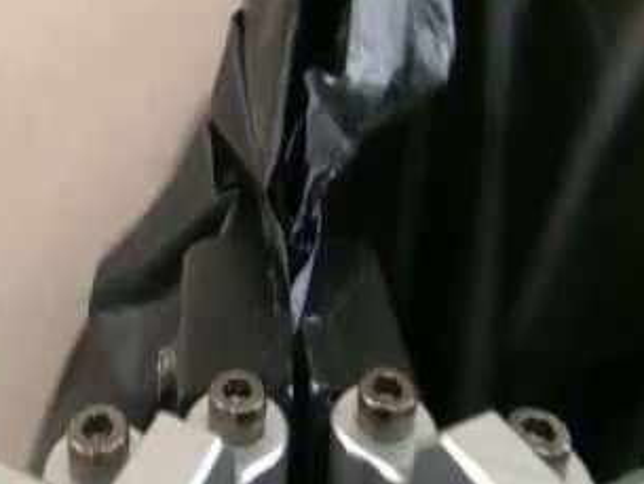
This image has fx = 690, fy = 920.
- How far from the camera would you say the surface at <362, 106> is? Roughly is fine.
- 113 mm
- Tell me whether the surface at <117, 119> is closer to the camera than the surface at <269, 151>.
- No
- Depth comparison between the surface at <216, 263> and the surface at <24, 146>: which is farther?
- The surface at <24, 146>
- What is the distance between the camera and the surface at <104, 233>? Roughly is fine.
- 220 mm
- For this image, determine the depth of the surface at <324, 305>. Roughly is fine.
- 108 mm
